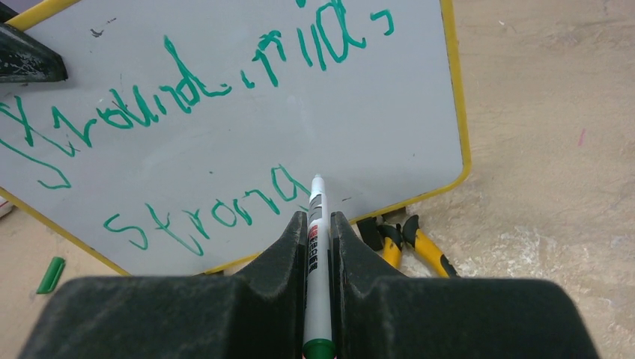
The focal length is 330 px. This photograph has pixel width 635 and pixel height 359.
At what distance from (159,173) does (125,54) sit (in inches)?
3.09

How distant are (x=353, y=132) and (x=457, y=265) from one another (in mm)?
127

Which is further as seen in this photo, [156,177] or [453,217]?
[453,217]

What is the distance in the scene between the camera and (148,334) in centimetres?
3.1

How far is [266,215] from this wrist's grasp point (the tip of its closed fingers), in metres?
0.110

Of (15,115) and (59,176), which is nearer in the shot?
(15,115)

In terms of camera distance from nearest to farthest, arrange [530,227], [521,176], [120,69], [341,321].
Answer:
1. [341,321]
2. [120,69]
3. [530,227]
4. [521,176]

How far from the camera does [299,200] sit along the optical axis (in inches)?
9.53

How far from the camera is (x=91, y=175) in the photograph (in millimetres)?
212

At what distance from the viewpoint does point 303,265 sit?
0.115m

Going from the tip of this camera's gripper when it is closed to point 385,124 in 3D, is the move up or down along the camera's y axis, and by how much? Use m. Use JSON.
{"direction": "up", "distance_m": 0.064}

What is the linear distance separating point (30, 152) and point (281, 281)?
0.208 meters

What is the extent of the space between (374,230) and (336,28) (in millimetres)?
150

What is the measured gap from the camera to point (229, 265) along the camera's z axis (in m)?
0.283

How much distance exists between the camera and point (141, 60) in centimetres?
16.8

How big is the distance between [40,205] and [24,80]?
0.335 ft

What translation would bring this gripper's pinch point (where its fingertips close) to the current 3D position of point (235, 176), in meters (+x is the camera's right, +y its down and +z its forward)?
(-0.058, -0.031, 0.074)

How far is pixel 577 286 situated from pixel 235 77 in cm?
17.6

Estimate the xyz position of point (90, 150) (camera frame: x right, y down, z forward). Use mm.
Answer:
(-145, -21, 201)

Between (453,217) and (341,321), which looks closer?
(341,321)

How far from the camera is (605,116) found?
0.257m

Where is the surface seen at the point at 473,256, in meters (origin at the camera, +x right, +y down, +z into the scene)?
(0.110, 0.054, 0.237)

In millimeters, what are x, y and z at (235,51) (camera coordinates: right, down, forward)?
(-46, -69, 168)

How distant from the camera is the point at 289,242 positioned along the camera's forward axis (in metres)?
0.120

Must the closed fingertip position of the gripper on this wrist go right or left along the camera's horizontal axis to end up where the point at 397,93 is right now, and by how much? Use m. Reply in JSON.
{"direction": "right", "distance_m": 0.045}

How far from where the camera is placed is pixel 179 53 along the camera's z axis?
167 mm

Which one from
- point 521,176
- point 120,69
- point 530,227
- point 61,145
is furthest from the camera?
point 521,176
